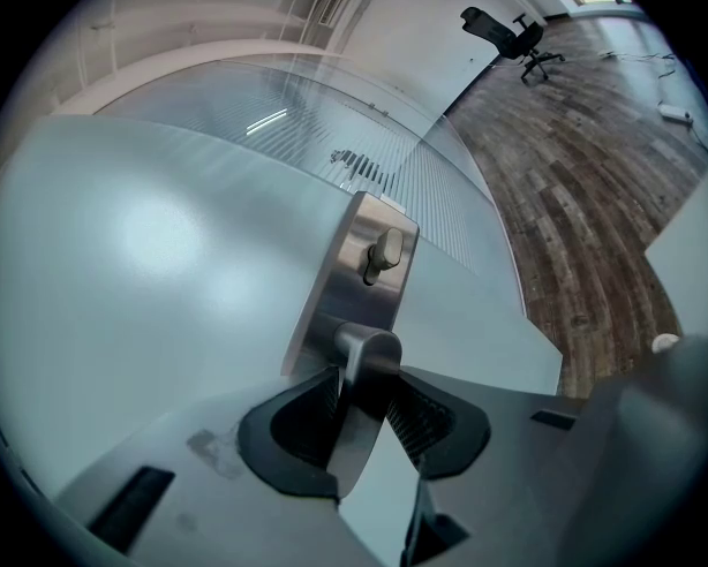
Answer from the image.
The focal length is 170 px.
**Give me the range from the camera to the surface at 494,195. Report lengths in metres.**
1.140 metres

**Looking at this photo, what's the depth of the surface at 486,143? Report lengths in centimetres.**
135.8 centimetres

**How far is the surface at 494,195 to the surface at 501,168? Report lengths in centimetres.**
32.1 centimetres

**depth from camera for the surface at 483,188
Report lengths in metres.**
1.130 metres

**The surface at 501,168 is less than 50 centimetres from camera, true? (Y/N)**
N

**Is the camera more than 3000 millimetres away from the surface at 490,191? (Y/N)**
N

